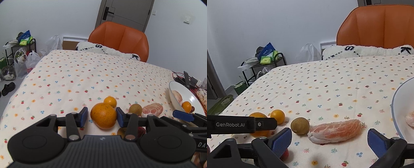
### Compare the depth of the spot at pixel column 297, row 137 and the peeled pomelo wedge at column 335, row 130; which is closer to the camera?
the peeled pomelo wedge at column 335, row 130

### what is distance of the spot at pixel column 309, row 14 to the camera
roughly 62.4 inches

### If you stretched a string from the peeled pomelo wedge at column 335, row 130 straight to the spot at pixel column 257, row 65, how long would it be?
roughly 74.2 inches

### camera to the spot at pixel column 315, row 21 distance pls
roughly 63.2 inches

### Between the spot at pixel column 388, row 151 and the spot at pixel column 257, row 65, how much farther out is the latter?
roughly 71.7 inches

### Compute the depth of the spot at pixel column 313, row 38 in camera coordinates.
roughly 67.5 inches

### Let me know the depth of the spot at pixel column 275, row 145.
roughly 3.9 inches

